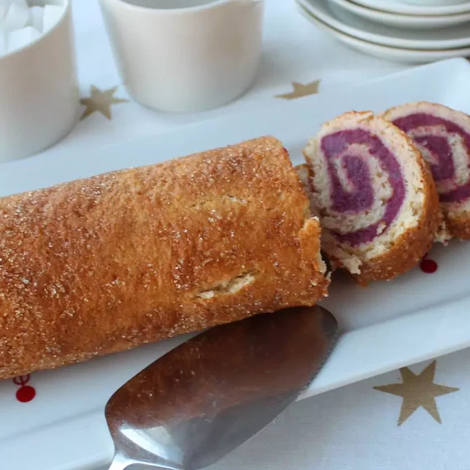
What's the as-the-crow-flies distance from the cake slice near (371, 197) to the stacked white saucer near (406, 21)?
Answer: The distance separating the cake slice near (371, 197) and the stacked white saucer near (406, 21) is roughly 12.1 centimetres.
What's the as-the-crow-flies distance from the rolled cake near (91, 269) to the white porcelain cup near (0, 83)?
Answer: The distance separating the rolled cake near (91, 269) and the white porcelain cup near (0, 83) is roughly 11.1 centimetres.
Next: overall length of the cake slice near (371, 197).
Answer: The true length of the cake slice near (371, 197), not its pixel size, is 7.6 centimetres.
